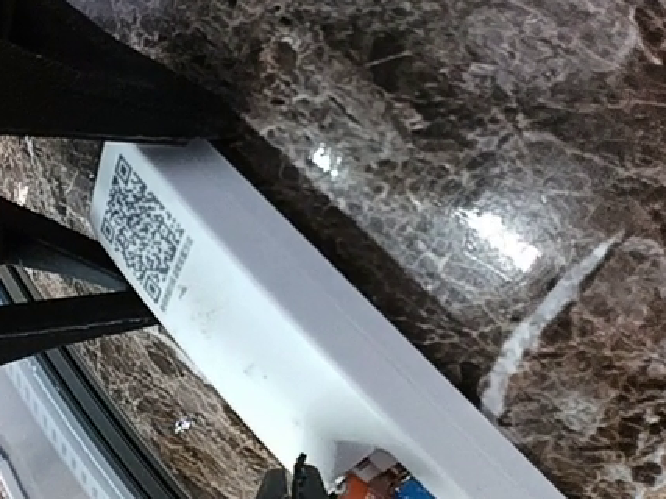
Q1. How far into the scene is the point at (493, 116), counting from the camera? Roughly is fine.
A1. ~8 centimeters

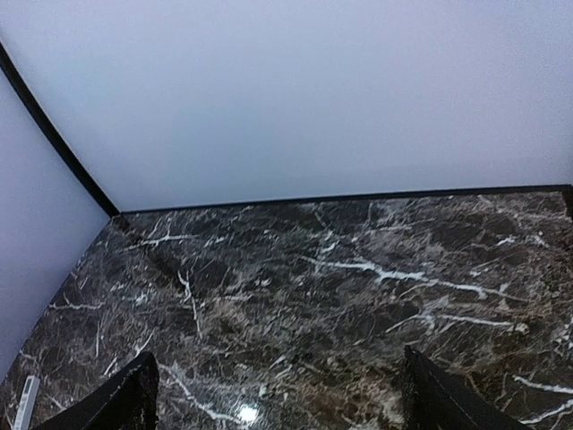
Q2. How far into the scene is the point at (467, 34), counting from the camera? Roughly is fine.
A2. ~28 centimeters

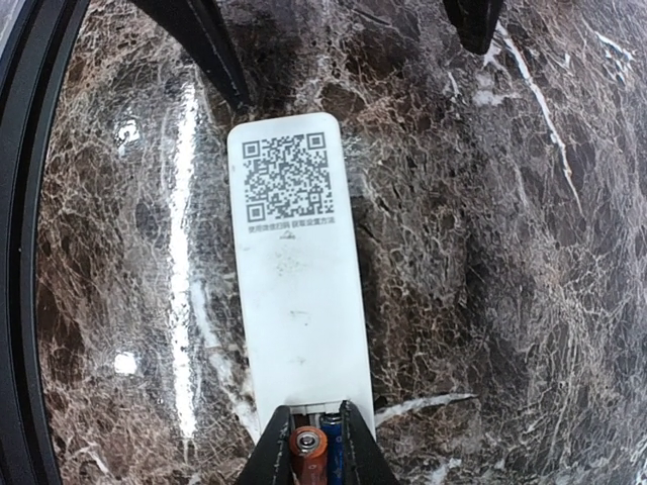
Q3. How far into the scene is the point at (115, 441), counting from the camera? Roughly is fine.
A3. ~11 centimeters

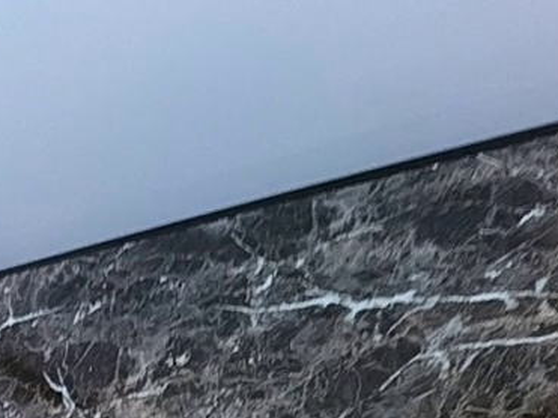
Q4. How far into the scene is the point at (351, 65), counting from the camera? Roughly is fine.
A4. ~47 centimeters

